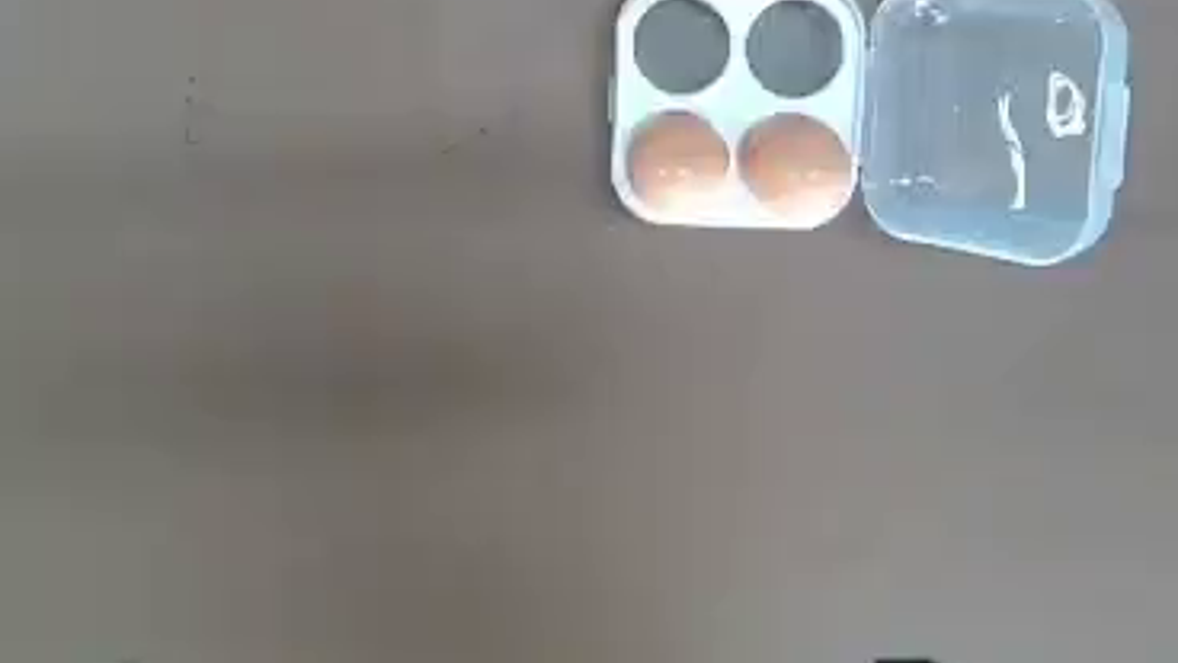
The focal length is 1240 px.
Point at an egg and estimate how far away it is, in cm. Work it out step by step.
Pixel: (792, 158)
Endpoints: (755, 124), (841, 210)
Span in pixels = sqrt((841 - 755)^2 + (210 - 124)^2) = 122 px
True span: about 5.0 cm
Distance = focal length * true span / span in pixels = 1240 * 5.0 / 122 = 50.8 cm
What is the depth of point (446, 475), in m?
0.587
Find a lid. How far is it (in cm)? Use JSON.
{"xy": [1000, 78], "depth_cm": 49.6}
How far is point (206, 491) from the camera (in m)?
0.596
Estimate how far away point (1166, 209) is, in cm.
54.7
